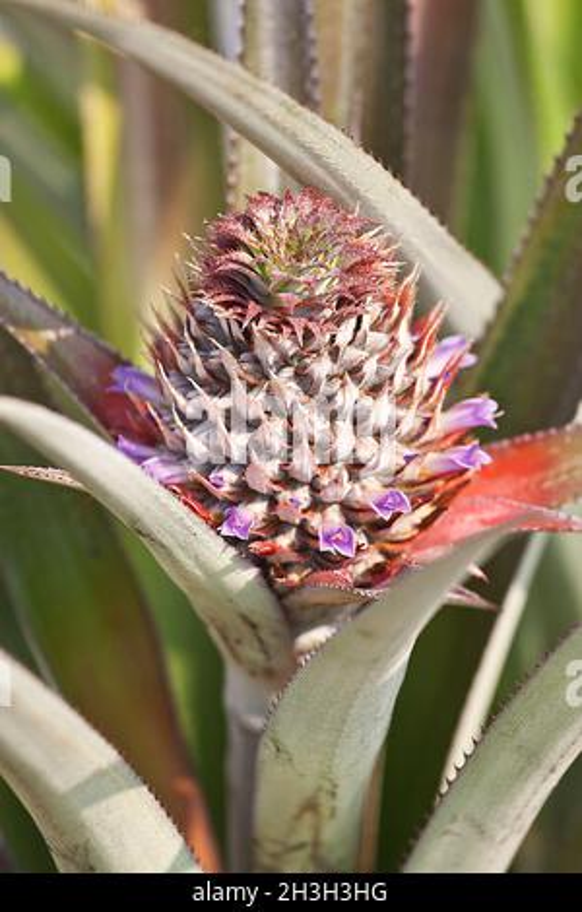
- the purple flower at (x=456, y=458) depth (inches): 20.9
- the pineapple stem range from camera (inches): 23.4
- the green leaf at (x=344, y=724) camera range (inches): 19.9
- pixel (x=251, y=596) camera depth (inches): 20.3
- pixel (x=334, y=579) depth estimate (inches): 20.1
- pixel (x=229, y=266) observed depth (inches): 20.1
- depth of pixel (x=297, y=550) (inches): 20.6
